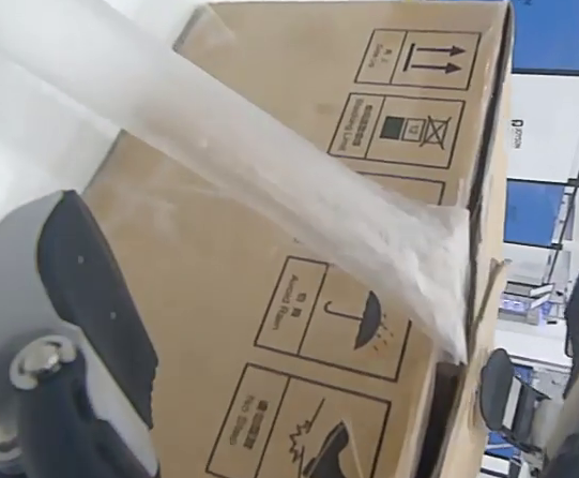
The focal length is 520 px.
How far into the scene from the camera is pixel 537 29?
2629 millimetres

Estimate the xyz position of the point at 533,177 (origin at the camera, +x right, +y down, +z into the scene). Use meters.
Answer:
(1.977, -0.494, 3.947)

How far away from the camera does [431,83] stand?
0.199 metres

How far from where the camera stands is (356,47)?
0.219 meters

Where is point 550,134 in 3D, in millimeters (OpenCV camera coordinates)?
(1837, -732, 3394)

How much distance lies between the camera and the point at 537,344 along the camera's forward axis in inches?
262.51

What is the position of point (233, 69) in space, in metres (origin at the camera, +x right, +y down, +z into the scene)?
(-0.027, -0.082, 0.244)

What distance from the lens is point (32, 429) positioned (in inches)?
2.84

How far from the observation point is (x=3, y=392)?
79 millimetres

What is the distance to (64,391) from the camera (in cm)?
7.5

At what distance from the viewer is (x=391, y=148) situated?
0.193 meters

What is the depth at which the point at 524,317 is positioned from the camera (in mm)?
6806
